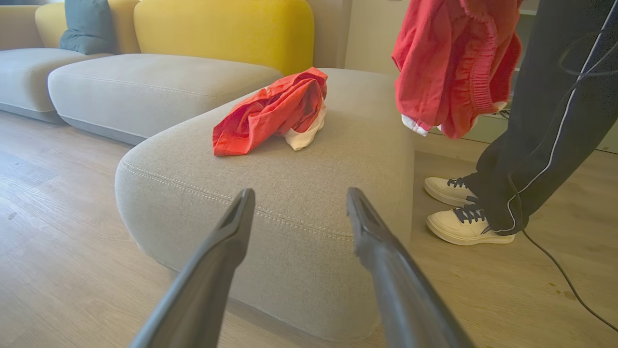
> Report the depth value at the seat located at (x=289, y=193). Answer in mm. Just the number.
350
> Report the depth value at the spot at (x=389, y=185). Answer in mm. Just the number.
392
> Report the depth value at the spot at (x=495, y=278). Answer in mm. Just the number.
652
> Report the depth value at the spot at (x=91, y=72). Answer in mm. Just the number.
1020
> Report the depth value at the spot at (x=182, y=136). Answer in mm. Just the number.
476
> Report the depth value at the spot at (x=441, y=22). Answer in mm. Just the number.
210
